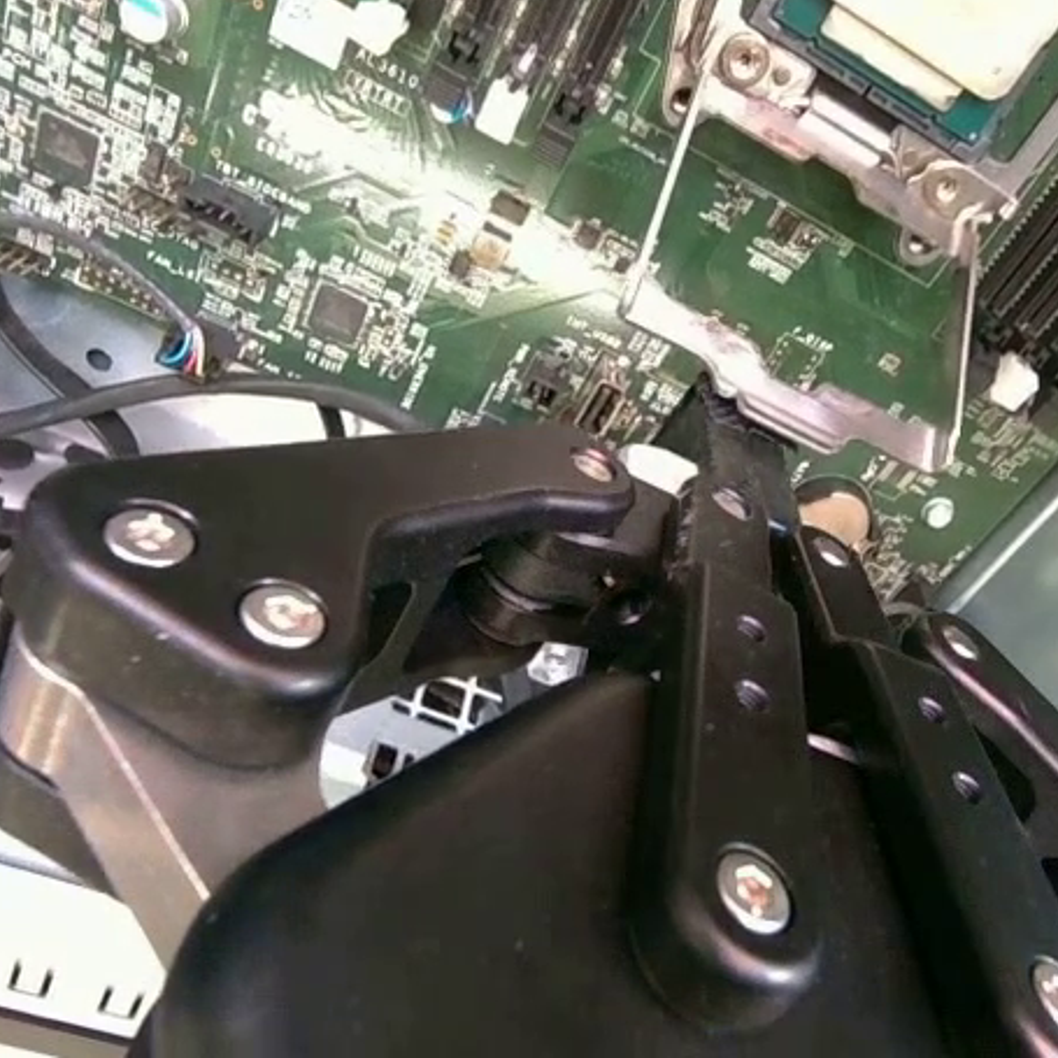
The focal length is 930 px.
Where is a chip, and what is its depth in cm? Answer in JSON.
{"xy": [66, 149], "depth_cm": 17.9}
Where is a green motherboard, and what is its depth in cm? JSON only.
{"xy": [412, 256], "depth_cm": 19.2}
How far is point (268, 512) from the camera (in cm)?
7.8
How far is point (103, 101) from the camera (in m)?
0.174
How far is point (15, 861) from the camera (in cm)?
17.8
